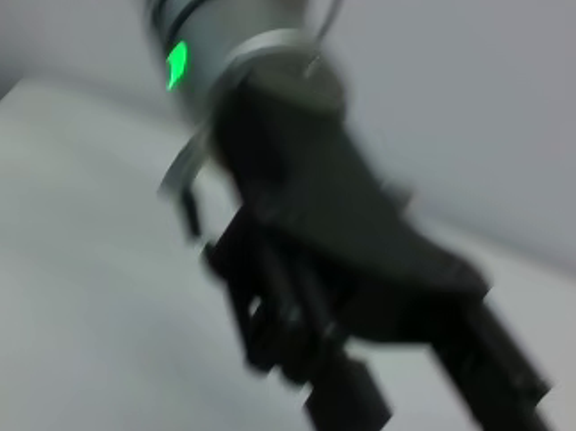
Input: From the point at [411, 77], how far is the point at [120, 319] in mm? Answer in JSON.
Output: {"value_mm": 345}
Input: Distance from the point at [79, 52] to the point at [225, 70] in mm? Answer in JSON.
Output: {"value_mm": 429}
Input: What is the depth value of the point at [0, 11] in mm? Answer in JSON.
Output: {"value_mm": 771}
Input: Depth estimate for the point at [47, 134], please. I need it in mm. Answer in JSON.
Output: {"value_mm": 692}
